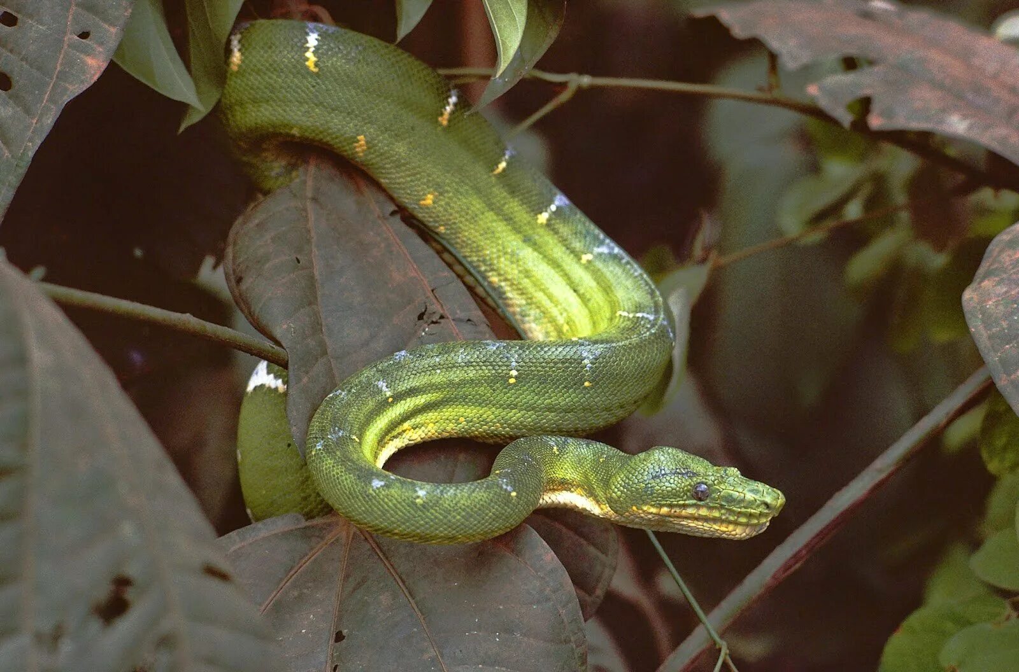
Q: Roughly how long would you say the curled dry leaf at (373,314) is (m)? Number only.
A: 0.162
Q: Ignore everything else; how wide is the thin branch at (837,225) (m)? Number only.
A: 0.003
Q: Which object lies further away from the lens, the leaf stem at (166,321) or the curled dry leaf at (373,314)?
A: curled dry leaf
